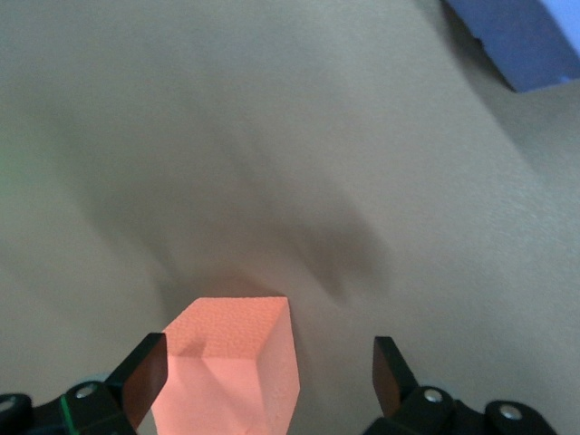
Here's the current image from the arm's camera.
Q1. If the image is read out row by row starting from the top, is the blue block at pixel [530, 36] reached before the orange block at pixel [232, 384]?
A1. yes

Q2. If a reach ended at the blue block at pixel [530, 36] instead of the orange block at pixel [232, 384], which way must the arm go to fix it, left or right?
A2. left

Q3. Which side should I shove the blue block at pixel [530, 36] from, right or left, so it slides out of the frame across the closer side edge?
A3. left

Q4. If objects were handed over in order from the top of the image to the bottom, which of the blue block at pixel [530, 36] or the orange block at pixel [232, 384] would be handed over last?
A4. the orange block

